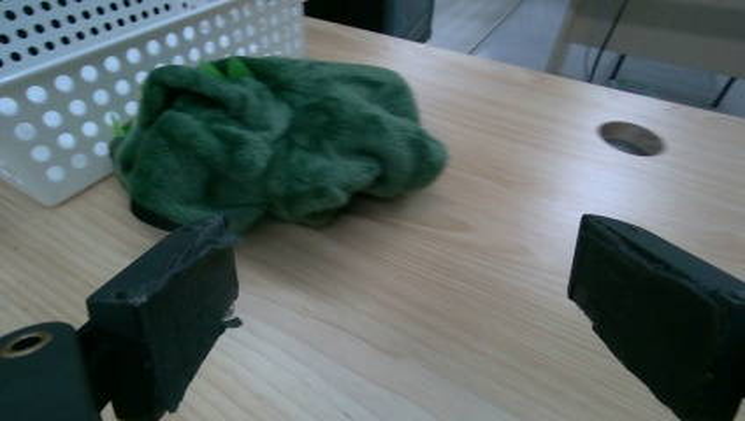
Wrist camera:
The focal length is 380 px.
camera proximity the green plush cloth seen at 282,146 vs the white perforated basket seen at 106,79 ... The green plush cloth.
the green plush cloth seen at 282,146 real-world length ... 19 cm.
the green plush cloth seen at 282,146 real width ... 9 cm.
